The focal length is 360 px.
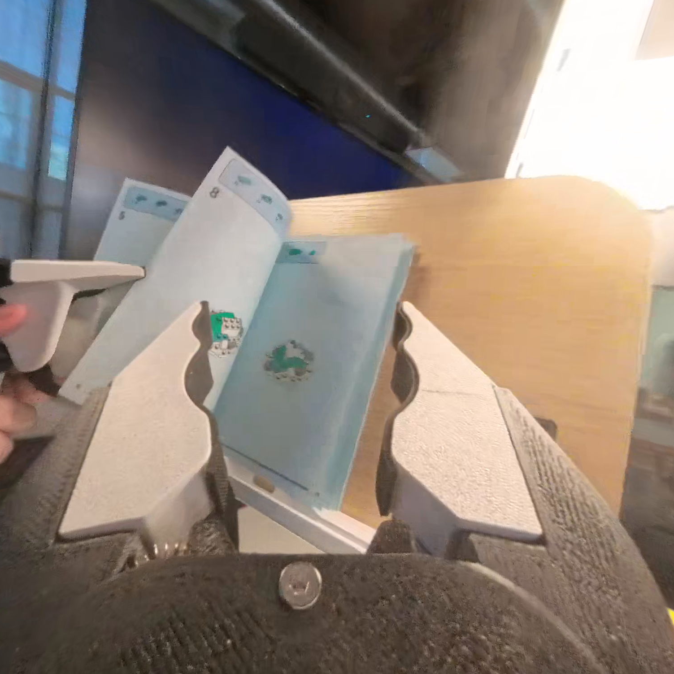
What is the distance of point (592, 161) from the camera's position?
28.4 cm

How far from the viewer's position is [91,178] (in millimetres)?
938

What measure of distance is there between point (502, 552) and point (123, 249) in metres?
0.256

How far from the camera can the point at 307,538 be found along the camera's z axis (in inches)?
7.87

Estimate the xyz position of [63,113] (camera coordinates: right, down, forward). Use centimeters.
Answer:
(-163.3, -133.1, 197.6)

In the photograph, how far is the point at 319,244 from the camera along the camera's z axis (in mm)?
253

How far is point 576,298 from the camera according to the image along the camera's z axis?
0.635ft

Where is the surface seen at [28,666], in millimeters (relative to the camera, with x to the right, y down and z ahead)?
(-37, 39, 40)

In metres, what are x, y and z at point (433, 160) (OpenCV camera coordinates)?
(0.924, -1.755, 3.675)

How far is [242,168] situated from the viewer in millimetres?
232

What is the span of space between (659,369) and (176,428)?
9.933 feet

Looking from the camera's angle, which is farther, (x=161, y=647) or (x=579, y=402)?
(x=579, y=402)

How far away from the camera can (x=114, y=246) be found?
0.230 m

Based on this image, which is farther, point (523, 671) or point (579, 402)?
point (579, 402)

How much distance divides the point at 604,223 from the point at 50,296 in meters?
0.292

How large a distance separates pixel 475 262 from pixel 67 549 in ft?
0.727

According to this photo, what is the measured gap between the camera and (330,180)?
61.54 inches

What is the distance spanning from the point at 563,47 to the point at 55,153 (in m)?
2.673

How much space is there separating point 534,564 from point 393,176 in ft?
6.555

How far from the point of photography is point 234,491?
0.763ft
